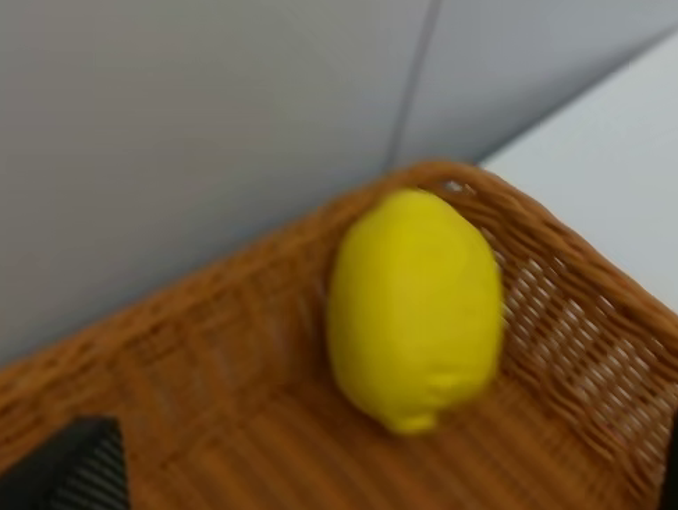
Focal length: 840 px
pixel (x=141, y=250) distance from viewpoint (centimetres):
34.4
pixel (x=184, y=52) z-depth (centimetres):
28.4
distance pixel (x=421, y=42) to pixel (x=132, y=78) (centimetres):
15.0
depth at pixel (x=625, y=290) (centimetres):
33.4
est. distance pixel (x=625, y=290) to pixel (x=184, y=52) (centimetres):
19.2
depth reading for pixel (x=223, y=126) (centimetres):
32.4
